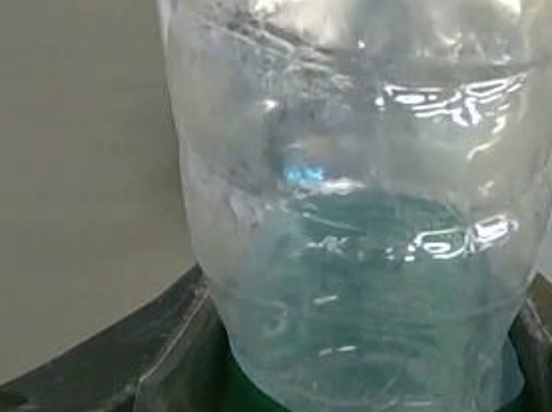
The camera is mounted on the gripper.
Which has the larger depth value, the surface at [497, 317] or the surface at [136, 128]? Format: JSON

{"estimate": "surface at [136, 128]"}

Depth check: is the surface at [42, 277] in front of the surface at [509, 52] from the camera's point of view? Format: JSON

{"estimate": false}

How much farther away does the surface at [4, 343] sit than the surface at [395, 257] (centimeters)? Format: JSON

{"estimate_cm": 42.1}

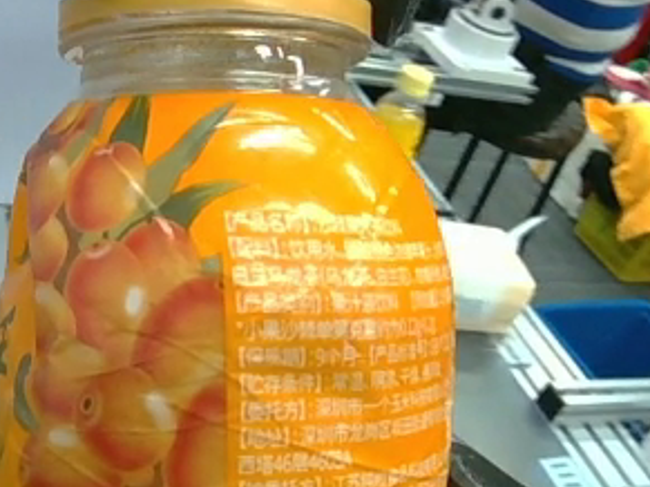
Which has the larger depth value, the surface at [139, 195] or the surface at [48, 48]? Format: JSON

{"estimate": "surface at [48, 48]"}

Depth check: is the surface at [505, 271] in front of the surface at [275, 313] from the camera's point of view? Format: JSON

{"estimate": false}

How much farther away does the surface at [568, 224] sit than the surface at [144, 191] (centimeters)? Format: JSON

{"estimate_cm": 307.5}

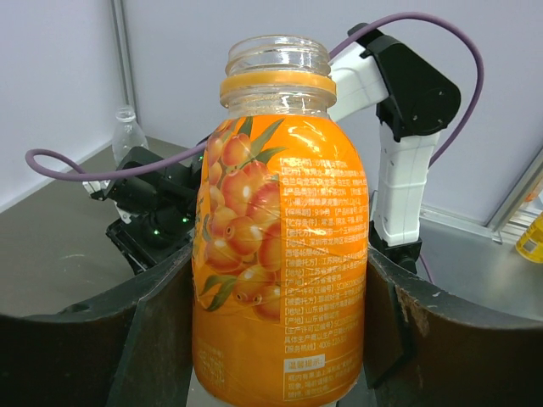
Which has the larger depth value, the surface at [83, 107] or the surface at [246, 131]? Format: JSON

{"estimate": "surface at [83, 107]"}

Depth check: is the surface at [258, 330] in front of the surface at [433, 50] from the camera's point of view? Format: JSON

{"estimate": true}

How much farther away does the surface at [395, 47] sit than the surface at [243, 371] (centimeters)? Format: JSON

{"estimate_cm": 21.5}

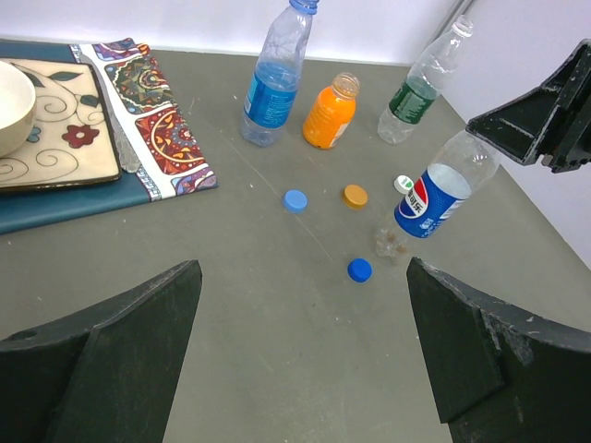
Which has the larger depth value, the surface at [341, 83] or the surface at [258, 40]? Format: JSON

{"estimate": "surface at [258, 40]"}

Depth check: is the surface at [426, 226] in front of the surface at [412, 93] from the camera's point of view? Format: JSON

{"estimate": true}

